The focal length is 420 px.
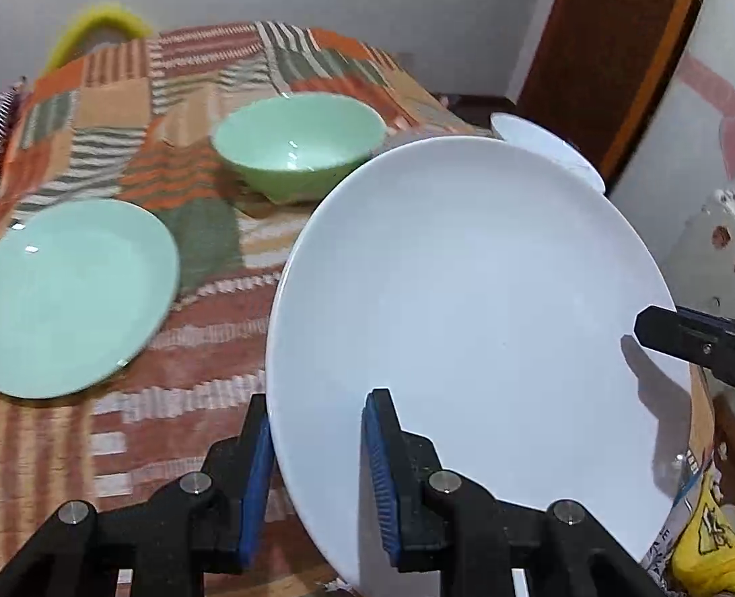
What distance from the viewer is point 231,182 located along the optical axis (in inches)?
13.44

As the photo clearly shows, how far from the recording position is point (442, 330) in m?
0.15

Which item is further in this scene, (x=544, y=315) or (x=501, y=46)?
(x=501, y=46)

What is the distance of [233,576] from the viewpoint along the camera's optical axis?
0.15m

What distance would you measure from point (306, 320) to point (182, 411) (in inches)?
5.05

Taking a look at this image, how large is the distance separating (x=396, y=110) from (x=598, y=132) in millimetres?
1802

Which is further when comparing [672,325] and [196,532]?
[672,325]

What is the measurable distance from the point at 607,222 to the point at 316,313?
0.482 ft

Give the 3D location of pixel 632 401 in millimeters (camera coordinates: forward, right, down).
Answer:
(156, 122, 46)

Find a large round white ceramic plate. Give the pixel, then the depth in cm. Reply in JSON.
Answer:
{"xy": [467, 295], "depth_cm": 15.7}

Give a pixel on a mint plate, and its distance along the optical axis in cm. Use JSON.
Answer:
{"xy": [70, 298], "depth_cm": 24.2}

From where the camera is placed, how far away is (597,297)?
174 millimetres

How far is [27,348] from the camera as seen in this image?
8.14 inches

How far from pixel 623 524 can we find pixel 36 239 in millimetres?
420

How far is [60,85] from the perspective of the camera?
0.48m

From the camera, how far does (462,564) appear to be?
0.187ft

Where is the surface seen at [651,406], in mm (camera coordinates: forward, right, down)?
(154, 132, 49)

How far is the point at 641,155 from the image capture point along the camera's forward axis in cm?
114.8

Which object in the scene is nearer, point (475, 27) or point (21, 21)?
point (21, 21)
